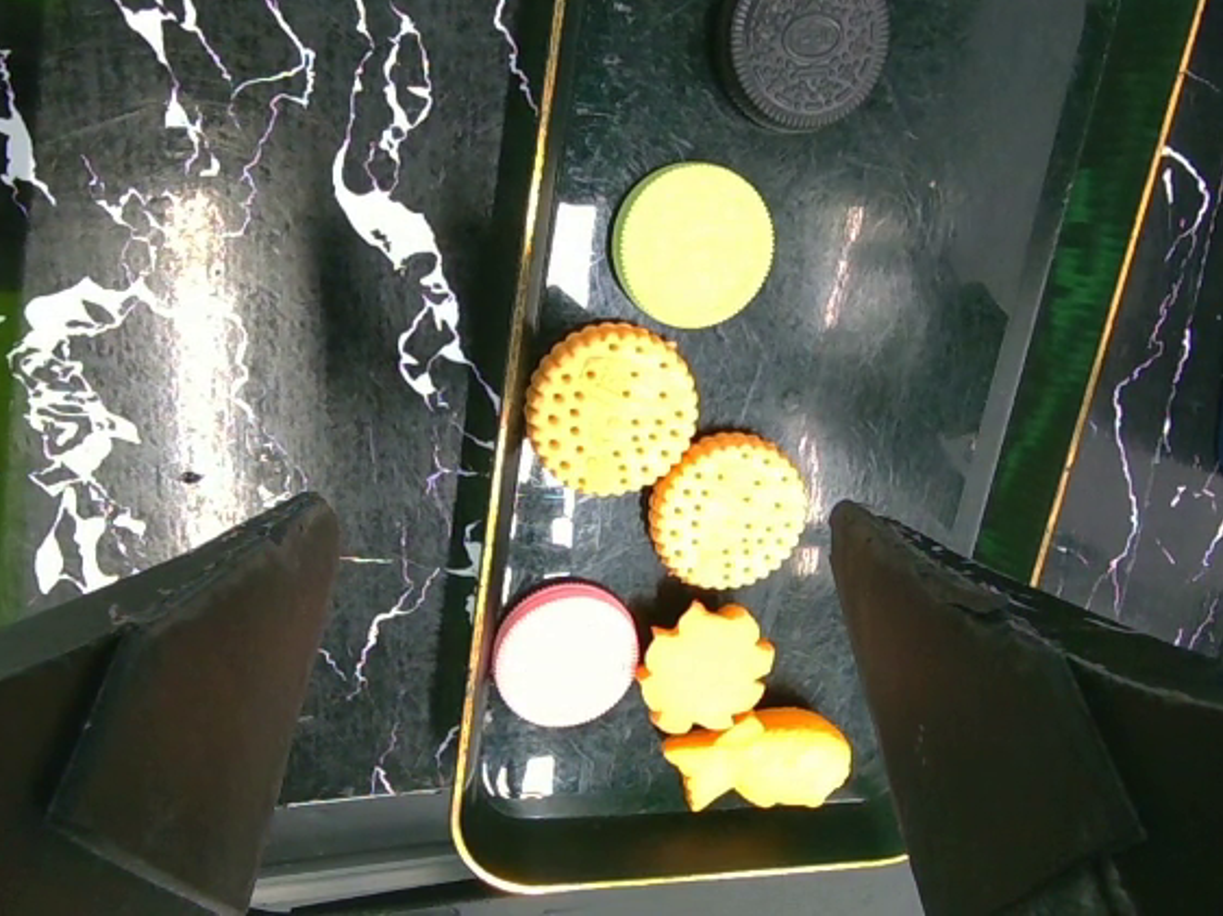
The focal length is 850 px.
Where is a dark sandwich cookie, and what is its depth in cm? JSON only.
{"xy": [804, 35], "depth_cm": 21.7}
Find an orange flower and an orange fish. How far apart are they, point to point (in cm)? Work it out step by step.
Orange flower: at (706, 666), depth ≈ 25.7 cm
Orange fish: at (764, 756), depth ≈ 27.0 cm
Difference across the image ≈ 3.9 cm
Depth difference = 27.0 - 25.7 = 1.3 cm
Distance = √(difference across the image² + depth difference²) = √(3.9² + 1.3²) = 4.1 cm
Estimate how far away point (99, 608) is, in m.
0.089
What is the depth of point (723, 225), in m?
0.229
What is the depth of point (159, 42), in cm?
19.8
